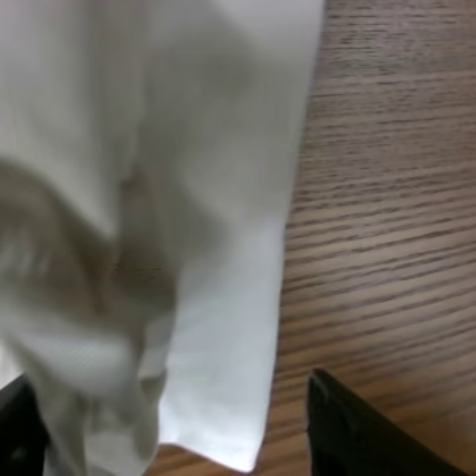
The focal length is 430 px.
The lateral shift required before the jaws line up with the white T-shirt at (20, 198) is 5 cm to the left.
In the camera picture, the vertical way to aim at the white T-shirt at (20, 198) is up.
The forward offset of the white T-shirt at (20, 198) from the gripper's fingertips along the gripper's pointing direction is 5 cm.
